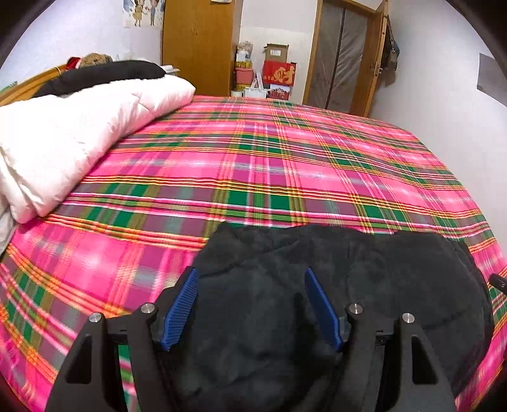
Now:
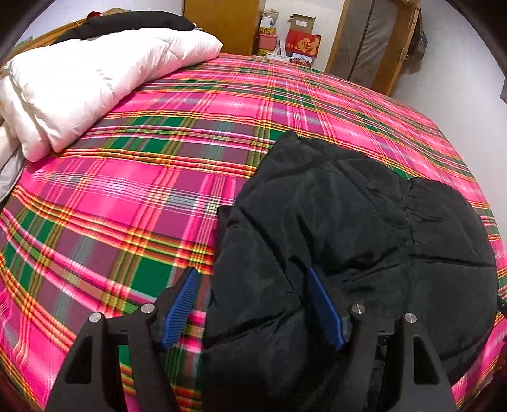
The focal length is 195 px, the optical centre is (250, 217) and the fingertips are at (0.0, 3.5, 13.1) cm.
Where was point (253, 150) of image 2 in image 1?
[210, 219]
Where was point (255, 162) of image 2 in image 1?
[210, 232]
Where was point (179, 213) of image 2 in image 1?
[143, 291]
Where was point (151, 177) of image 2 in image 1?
[119, 254]
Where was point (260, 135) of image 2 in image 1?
[219, 200]
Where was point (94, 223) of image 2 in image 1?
[77, 295]
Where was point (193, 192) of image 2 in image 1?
[154, 269]
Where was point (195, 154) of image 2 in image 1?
[157, 227]
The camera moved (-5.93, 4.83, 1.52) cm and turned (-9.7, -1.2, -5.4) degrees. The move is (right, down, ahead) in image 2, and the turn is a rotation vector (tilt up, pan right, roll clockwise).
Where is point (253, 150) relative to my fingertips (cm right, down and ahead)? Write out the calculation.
Same point in image 1: (210, 219)
Lens distortion: small
With the camera's turn undone = (210, 219) rotated by (9.7, 1.2, 5.4) degrees = (215, 182)
Parallax in x = 215 - 253 = -38 px
Pixels from centre = 215 - 250 = -35 px
Depth = (focal length * move right - pixels from centre * move ahead) / parallax = (195 * (-5.93) - (-35) * 1.52) / (-38) = (-1156.35 - (-53.2)) / (-38) = -1103.15 / (-38) = 29.0 cm
Right of the camera ≈ 0.6 cm
Down from the camera ≈ -10.4 cm
From the fingertips = (right, down, depth) - fingertips = (0.6, -10.4, 29.0) - (0.0, 3.5, 13.1) = (0.6, -13.9, 15.9) cm
Between the fingers? no
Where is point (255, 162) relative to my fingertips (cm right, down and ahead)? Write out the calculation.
Same point in image 1: (210, 232)
Lens distortion: small
With the camera's turn undone = (210, 232) rotated by (9.7, 1.2, 5.4) degrees = (214, 195)
Parallax in x = 214 - 255 = -41 px
Pixels from centre = 214 - 250 = -36 px
Depth = (focal length * move right - pixels from centre * move ahead) / parallax = (195 * (-5.93) - (-36) * 1.52) / (-41) = (-1156.35 - (-54.72)) / (-41) = -1101.63 / (-41) = 26.9 cm
Right of the camera ≈ 0.8 cm
Down from the camera ≈ -7.9 cm
From the fingertips = (right, down, depth) - fingertips = (0.8, -7.9, 26.9) - (0.0, 3.5, 13.1) = (0.8, -11.4, 13.8) cm
Between the fingers? no
